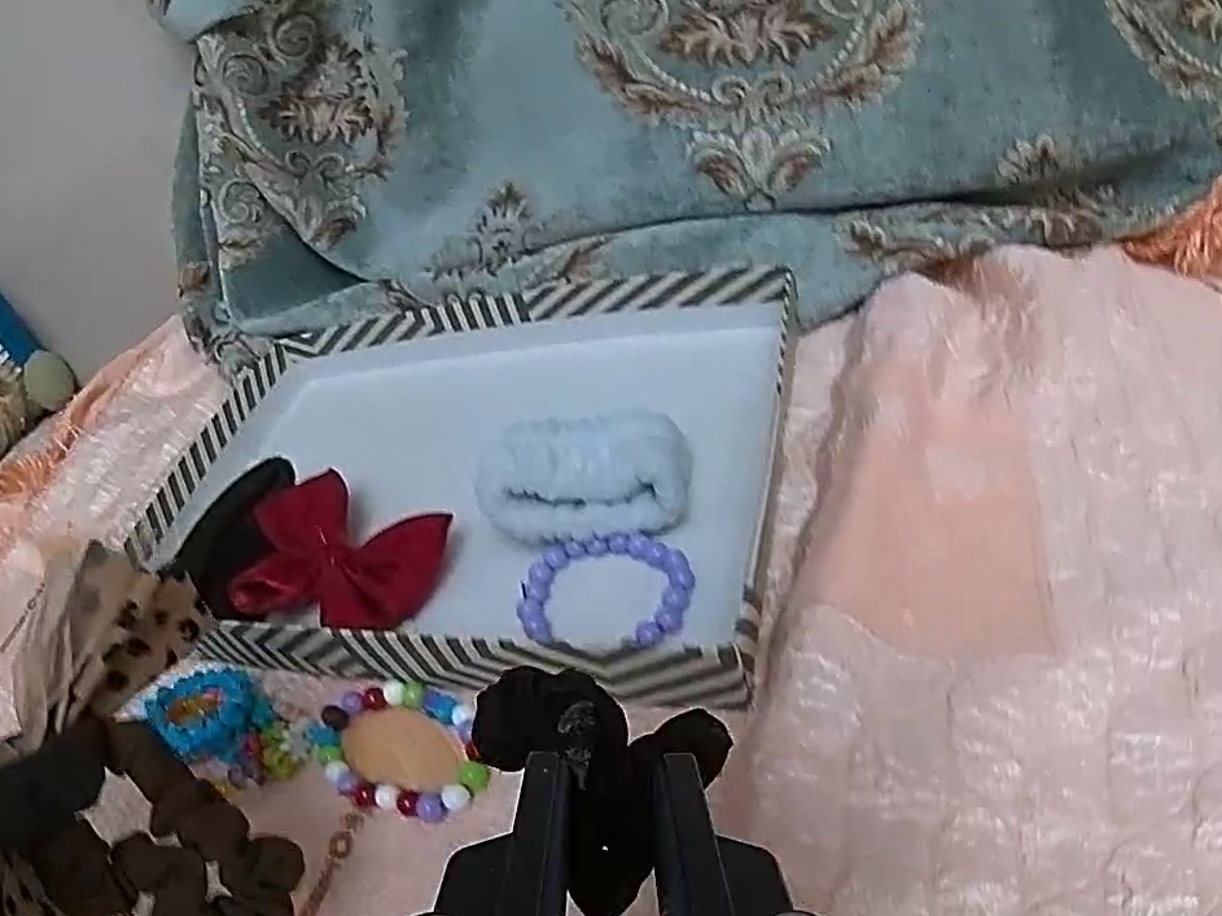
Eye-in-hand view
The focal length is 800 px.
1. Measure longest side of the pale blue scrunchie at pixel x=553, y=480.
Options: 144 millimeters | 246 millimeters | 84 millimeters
84 millimeters
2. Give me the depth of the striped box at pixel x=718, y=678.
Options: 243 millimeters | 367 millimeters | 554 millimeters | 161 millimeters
243 millimeters
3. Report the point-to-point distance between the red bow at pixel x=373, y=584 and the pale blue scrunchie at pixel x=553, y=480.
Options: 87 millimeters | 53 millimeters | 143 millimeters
87 millimeters
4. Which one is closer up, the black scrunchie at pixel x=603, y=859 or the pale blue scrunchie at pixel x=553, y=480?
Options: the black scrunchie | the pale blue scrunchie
the black scrunchie
